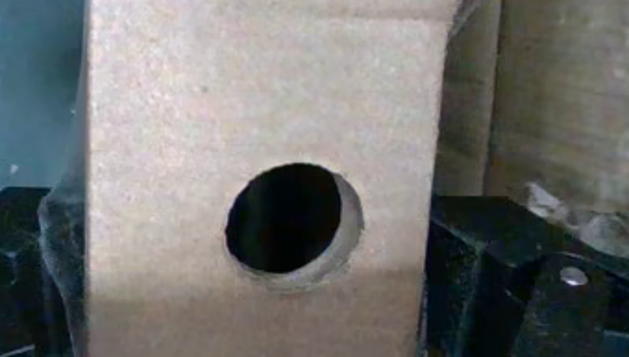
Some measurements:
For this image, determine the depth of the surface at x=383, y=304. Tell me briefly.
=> It's about 12.8cm away.
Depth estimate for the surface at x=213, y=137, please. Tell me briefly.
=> Close to 11.4cm.
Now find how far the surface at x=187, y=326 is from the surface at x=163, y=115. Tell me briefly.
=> Straight line: 3.2cm.
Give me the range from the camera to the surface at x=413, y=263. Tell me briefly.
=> The depth is 12.8cm.
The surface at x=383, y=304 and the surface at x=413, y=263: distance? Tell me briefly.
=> It comes to 0.8cm.
